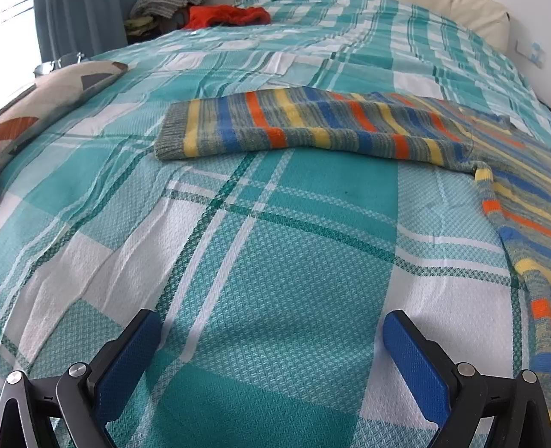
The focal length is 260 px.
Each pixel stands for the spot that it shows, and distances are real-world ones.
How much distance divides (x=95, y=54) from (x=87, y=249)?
180.2 centimetres

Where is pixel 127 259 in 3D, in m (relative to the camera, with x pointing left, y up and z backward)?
(0.070, -0.016, -0.110)

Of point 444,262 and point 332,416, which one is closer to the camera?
point 332,416

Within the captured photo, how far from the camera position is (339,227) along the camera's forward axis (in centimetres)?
12.3

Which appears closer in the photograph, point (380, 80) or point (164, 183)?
point (164, 183)

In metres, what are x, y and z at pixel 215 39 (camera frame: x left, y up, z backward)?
(0.158, 0.507, -0.580)

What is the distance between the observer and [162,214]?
12.9 centimetres

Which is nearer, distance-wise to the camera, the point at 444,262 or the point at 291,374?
the point at 291,374

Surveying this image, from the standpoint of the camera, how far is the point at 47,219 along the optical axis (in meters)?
0.125

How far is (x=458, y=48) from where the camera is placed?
30.53 inches

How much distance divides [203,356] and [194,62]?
377 millimetres

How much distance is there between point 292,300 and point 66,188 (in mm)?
174

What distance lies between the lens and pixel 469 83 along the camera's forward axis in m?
0.331

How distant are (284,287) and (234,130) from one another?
4.25 inches

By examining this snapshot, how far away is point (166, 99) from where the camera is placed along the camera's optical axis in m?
0.238

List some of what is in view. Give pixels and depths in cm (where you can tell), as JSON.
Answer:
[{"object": "teal plaid bedspread", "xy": [275, 297], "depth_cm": 9.9}, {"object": "orange garment", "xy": [228, 16], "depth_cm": 91.3}, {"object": "patterned pillow", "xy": [61, 91]}]

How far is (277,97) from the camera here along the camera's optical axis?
0.212 meters

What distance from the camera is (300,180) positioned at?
5.73 inches
